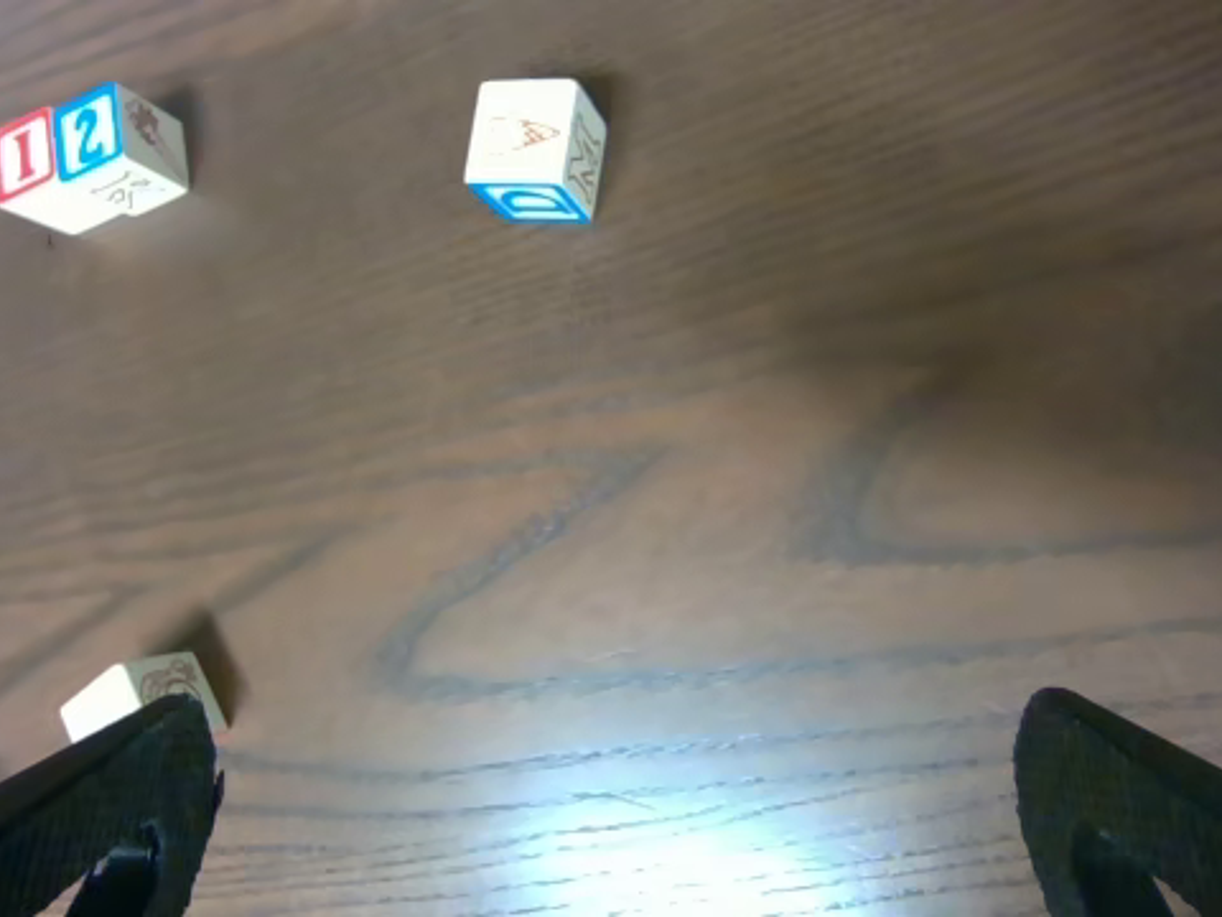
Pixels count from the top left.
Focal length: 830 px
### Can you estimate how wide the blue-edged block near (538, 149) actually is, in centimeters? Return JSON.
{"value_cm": 3.9}

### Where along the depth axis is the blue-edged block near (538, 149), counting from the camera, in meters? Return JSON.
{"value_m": 0.227}

